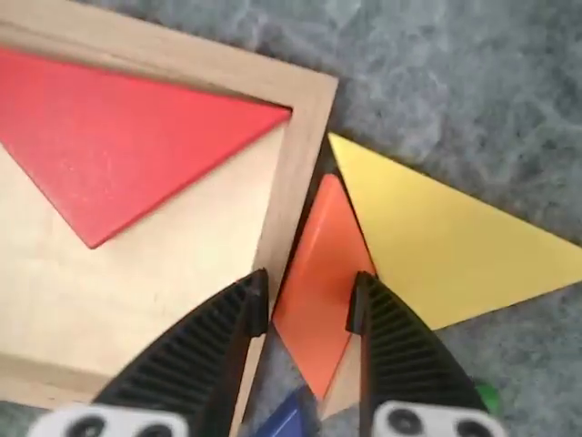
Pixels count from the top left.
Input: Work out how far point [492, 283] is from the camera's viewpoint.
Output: 127mm
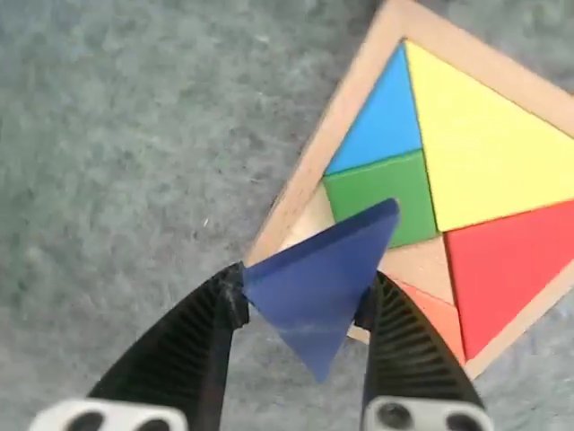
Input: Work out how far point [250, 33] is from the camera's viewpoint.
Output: 136mm
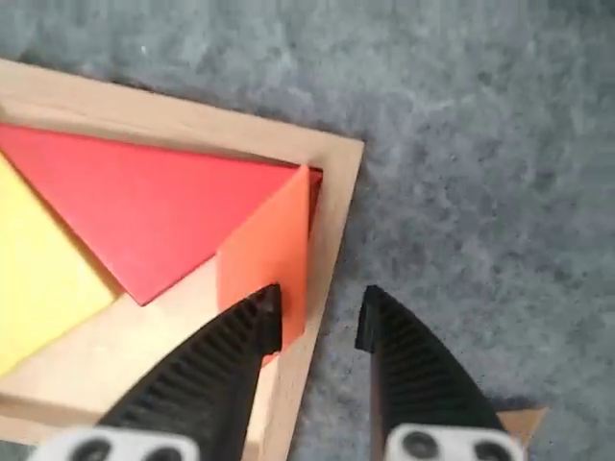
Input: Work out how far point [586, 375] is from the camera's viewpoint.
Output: 150mm
